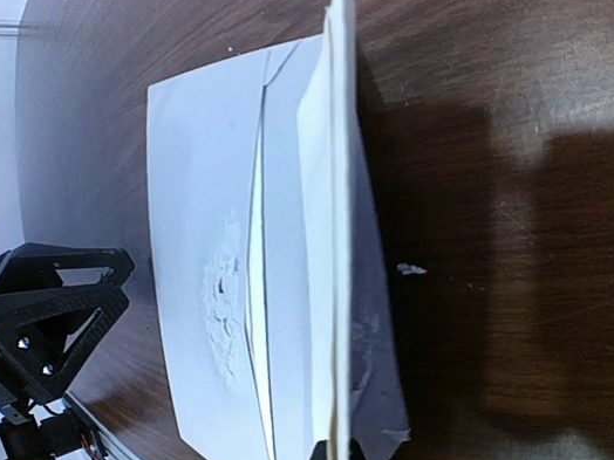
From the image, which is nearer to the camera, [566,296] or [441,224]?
[566,296]

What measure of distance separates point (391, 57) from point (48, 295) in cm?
19.0

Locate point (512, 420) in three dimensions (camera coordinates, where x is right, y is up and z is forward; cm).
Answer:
(5.7, -5.3, 9.2)

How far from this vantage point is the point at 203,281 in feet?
0.592

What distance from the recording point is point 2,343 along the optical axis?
15.9cm

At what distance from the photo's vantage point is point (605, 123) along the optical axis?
0.069 metres

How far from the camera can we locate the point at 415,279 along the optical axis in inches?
4.28

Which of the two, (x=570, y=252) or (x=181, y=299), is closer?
(x=570, y=252)

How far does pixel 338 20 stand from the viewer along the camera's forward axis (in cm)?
10.8

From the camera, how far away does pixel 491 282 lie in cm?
9.4

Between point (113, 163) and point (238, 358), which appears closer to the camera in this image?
point (238, 358)

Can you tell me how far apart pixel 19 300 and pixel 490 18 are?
229 millimetres

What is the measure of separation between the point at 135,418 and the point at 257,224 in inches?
10.39

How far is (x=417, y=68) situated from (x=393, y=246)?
5.1 cm

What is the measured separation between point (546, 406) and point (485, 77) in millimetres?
88

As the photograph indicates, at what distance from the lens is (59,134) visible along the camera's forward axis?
344 mm

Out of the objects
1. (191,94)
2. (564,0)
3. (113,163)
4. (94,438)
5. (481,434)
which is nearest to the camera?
(564,0)

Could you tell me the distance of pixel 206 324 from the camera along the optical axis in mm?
184

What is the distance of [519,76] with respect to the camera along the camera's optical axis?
0.081 metres

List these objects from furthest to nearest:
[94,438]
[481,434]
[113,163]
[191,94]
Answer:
1. [94,438]
2. [113,163]
3. [191,94]
4. [481,434]

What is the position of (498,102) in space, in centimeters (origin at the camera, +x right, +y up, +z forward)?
(4.6, 3.2, 8.6)

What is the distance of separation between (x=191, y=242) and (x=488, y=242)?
0.443 feet

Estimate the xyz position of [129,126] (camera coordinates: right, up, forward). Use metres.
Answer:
(-0.108, 0.063, 0.220)
